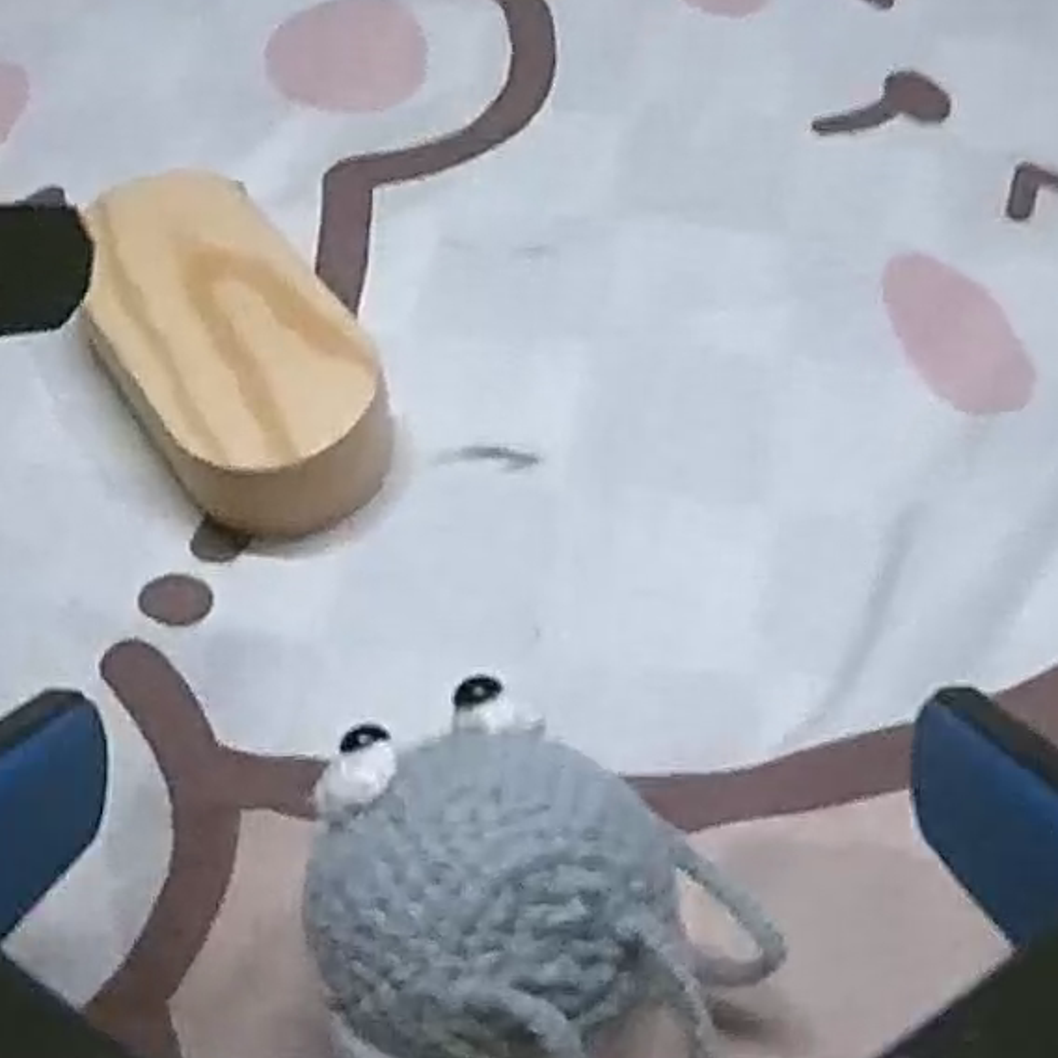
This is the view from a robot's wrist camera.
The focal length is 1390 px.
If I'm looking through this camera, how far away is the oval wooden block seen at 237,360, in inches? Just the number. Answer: 10.4
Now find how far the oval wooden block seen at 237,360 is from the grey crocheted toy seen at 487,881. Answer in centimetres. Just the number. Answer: 12.9
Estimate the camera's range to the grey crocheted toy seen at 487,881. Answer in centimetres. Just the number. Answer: 16.5
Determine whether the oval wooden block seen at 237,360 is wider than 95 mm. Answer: No.
